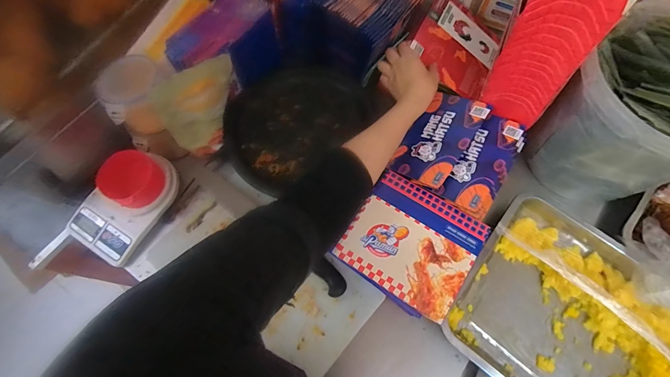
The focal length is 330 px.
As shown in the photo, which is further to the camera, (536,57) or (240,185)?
(240,185)

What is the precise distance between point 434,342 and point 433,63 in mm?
467

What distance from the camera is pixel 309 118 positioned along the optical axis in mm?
652

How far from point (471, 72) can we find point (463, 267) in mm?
363

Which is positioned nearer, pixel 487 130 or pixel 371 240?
pixel 371 240

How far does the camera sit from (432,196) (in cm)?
52.3

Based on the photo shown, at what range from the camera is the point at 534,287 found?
561mm

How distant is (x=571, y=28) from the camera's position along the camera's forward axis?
0.382 meters

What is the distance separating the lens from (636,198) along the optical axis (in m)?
0.571

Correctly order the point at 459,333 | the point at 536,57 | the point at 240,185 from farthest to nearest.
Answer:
1. the point at 240,185
2. the point at 459,333
3. the point at 536,57

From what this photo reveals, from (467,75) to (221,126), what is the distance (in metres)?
0.455

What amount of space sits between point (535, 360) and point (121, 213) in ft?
2.419

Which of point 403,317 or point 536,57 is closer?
point 536,57

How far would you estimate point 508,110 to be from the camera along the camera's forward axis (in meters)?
0.541

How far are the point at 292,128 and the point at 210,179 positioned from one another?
18.9cm

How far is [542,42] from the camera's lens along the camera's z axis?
41.5 centimetres

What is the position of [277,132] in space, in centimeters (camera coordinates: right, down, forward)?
(-11.0, -10.7, 64.1)

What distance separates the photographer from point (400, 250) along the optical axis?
0.489 m

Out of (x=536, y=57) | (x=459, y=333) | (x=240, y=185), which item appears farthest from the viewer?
(x=240, y=185)

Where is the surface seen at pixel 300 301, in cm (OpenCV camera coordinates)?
(-5.7, 18.5, 54.7)

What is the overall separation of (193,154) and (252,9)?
0.930 ft

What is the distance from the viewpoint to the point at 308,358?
52.4cm

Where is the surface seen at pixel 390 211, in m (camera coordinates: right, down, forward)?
(0.085, 0.035, 0.508)
